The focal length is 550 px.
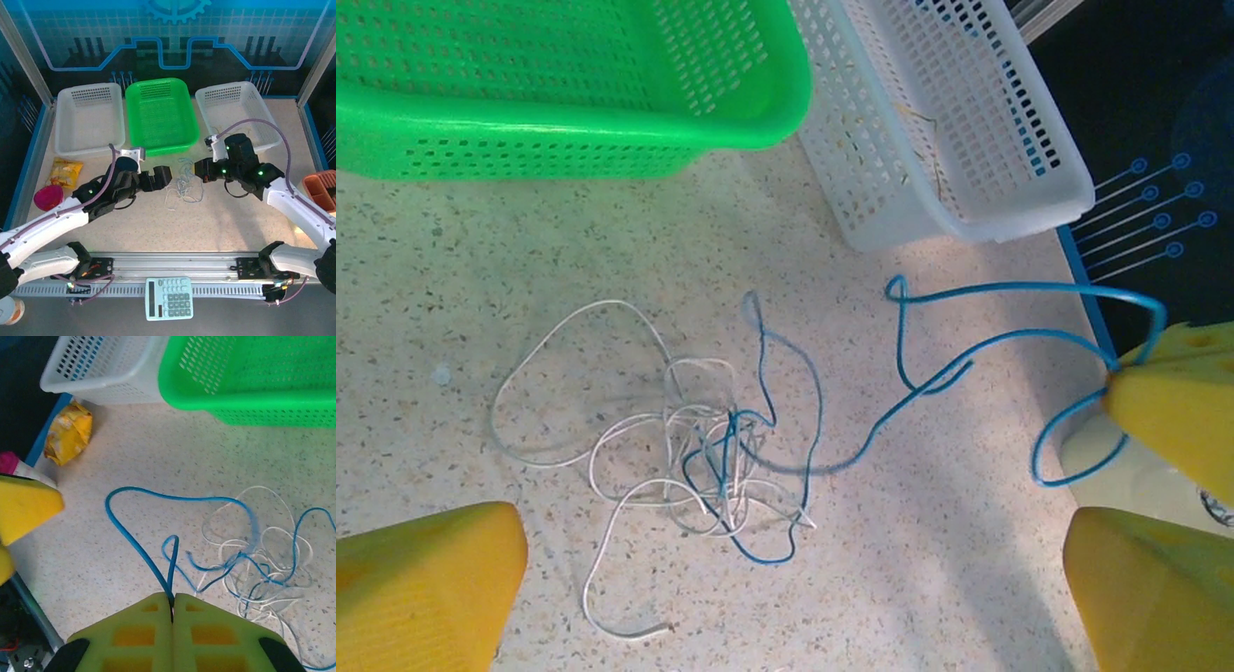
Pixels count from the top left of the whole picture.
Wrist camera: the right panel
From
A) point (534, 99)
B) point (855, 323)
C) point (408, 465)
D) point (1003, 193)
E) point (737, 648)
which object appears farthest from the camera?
point (1003, 193)

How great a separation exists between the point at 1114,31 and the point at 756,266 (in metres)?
0.61

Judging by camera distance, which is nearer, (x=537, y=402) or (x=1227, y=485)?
(x=1227, y=485)

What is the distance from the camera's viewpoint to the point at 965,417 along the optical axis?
441mm

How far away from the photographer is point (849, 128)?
367 millimetres

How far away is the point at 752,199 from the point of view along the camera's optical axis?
1.261 ft

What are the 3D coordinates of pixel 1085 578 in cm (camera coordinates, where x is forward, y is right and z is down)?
(8.8, 4.9, 4.0)

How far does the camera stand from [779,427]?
0.34m

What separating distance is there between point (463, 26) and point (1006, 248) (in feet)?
1.64

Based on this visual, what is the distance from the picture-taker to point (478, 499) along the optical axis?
0.23 metres

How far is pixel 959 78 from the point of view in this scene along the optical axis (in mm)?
526

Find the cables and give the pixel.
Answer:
(703, 469)

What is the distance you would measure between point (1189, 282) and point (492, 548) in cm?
72.8

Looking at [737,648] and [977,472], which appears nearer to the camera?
[737,648]

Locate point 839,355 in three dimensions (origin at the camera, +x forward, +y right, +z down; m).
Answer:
(0.384, 0.038, 0.014)

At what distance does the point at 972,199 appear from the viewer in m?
0.53

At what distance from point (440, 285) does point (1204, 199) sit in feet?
2.36

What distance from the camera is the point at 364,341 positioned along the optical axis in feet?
0.75
